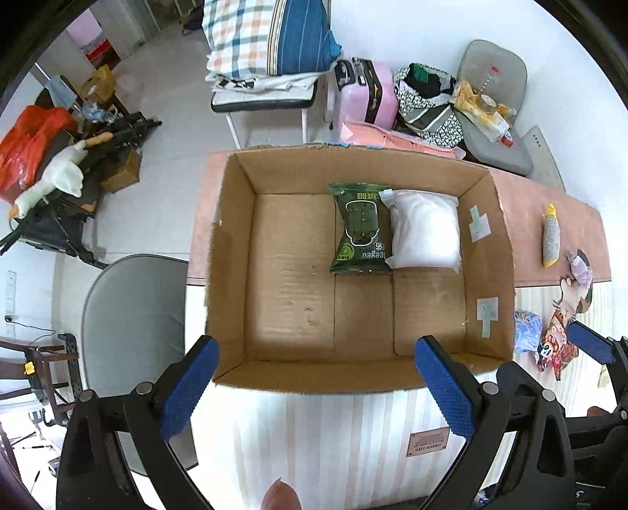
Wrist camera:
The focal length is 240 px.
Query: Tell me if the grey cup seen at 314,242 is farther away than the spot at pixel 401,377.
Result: There isn't a grey cup in this view.
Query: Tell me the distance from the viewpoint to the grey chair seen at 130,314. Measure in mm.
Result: 257 mm
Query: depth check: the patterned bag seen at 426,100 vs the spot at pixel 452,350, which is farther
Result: the patterned bag seen at 426,100
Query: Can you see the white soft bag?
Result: yes
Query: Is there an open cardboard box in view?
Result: yes
